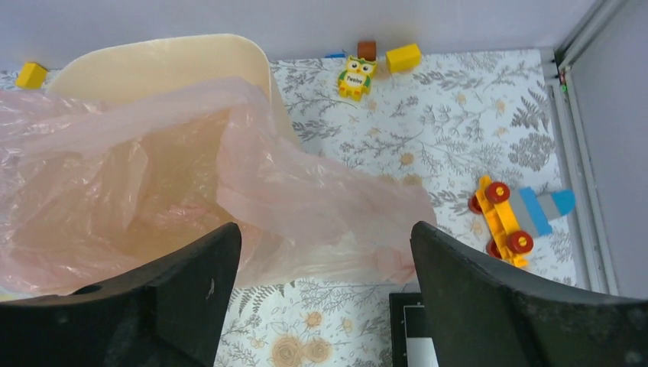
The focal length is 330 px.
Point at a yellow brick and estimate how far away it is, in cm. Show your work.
Location: (403, 57)
Edge pixels: (387, 64), (421, 53)
Size in the image = √((421 − 387)² + (64 − 53)²) = 36 px
Physical size ≈ 5.6 cm
Depth = focal length × physical size / size in the image = 330 × 5.6 / 36 = 51.3 cm
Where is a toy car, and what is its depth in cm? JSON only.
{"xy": [508, 218], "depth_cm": 40.5}
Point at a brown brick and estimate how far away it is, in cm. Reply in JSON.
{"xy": [367, 50], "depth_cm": 53.2}
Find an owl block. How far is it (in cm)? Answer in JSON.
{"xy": [354, 76], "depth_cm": 53.0}
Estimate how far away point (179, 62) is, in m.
0.30
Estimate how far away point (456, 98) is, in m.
0.52
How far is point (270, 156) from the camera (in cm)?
19.5
